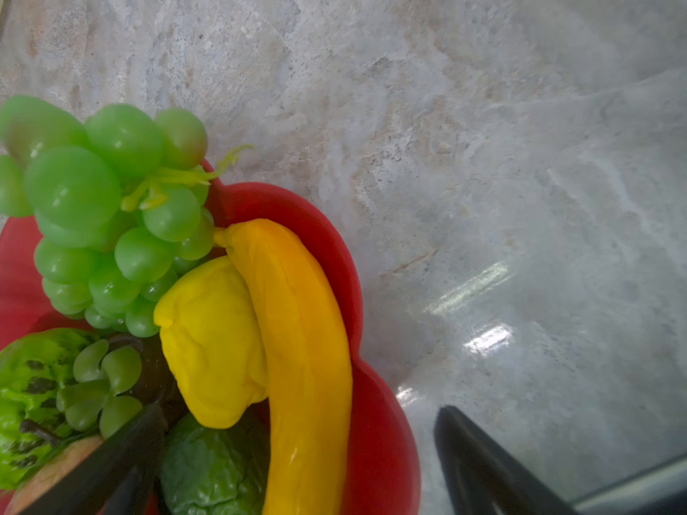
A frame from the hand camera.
In camera coordinates, the spot at (x=407, y=307) has a depth of 162 mm.
In camera coordinates, the spot at (x=428, y=95) has a depth of 161 mm.
From the viewpoint of this photo, the spot at (x=235, y=171) is 174 mm away.
Seen from the camera, the spot at (x=598, y=93) lies at a depth of 152 mm.
The estimated distance from the spot at (x=428, y=95) to the spot at (x=235, y=171) is 116 mm.
The spot at (x=409, y=156) appears at a camera distance of 162 mm.
The picture puts the spot at (x=330, y=71) at a depth of 166 mm.
The spot at (x=554, y=317) sits 154 mm from the camera.
